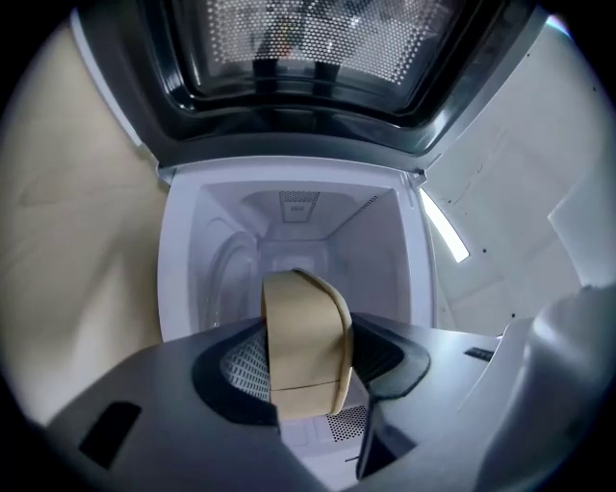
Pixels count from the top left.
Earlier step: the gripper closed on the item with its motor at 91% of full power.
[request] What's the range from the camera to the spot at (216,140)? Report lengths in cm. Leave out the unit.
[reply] 8
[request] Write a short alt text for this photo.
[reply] A gripper holds a tan, box-like object in front of an open microwave.
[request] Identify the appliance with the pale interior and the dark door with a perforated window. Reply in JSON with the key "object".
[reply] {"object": "microwave"}
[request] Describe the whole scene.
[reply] A gripper with dark, textured finger pads holds a tan, box-like object with rounded edges. Behind it is an open microwave with a pale, empty-looking interior, and its dark door with a perforated window is swung open. The surroundings are mostly beige and pale grey.
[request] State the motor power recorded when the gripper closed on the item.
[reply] The motor was at 91% of full power.
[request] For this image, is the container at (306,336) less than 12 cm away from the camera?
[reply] yes
